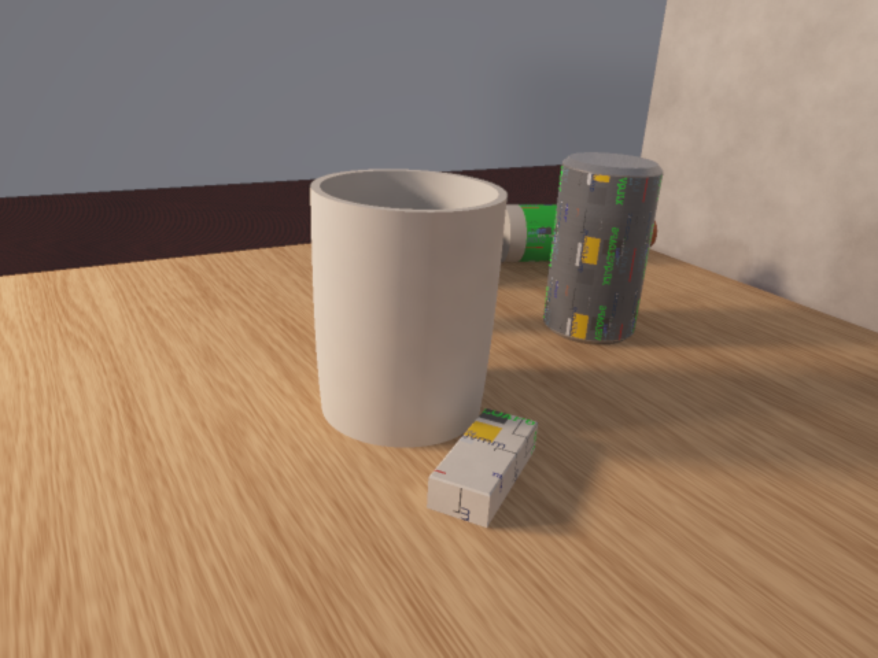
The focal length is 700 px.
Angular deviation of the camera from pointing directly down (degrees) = 67
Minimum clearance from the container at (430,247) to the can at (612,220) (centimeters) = 9.9
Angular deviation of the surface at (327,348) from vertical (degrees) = 3
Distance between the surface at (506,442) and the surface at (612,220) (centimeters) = 18.6
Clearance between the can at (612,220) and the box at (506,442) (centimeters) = 14.3
